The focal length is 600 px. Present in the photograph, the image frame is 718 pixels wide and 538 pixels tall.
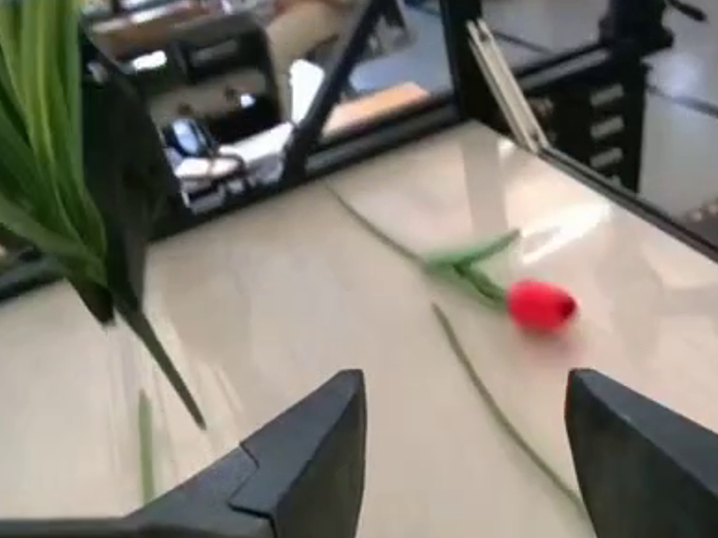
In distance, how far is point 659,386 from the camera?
33.4 centimetres

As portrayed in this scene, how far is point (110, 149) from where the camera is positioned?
212 millimetres

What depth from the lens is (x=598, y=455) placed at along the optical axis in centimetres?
8.7

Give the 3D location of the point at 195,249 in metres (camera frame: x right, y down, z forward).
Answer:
(-0.151, -0.018, 0.580)

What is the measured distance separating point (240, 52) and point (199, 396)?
0.823ft

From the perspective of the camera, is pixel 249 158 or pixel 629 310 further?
pixel 249 158

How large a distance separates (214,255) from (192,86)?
331mm

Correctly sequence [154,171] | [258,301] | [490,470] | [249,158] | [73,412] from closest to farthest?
[154,171]
[490,470]
[73,412]
[258,301]
[249,158]

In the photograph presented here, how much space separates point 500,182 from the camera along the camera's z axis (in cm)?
55.8

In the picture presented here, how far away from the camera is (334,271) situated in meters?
0.50

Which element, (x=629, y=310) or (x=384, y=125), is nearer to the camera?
(x=629, y=310)

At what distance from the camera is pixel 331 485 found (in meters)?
0.08

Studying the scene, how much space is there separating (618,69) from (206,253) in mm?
520

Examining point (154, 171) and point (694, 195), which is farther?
point (694, 195)

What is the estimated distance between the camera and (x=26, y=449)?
41.4cm

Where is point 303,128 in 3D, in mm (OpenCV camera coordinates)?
(-55, -142, 625)

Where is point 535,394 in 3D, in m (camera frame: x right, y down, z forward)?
(0.106, 0.075, 0.352)

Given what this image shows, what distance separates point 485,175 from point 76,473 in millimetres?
415

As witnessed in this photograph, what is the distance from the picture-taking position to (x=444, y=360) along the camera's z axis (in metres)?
0.39

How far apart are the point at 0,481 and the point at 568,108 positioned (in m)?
0.66

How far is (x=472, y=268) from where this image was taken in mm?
436

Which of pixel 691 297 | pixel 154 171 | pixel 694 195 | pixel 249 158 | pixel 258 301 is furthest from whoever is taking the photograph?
pixel 694 195

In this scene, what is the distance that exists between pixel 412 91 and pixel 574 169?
10.16 inches
